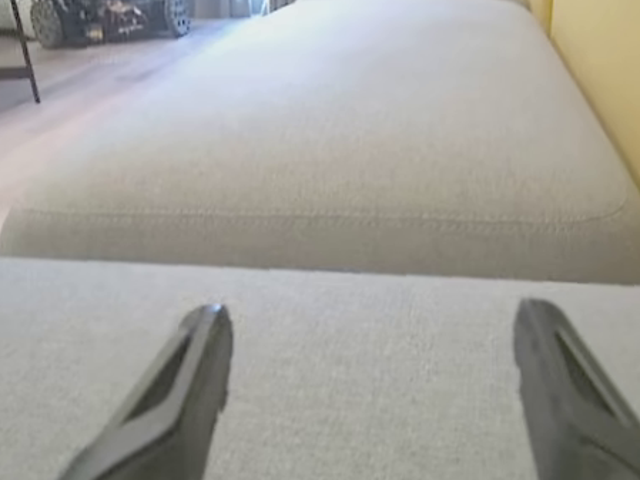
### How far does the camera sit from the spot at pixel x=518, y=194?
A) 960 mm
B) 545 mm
B

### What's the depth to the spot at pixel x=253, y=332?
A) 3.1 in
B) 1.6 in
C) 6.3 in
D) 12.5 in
D

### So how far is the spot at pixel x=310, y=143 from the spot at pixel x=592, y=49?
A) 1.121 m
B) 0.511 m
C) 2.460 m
B

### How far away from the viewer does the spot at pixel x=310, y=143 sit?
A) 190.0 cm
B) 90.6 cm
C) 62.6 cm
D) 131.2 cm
C

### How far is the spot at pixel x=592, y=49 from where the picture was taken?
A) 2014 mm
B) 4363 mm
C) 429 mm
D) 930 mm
D

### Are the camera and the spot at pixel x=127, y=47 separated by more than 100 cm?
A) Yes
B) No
A

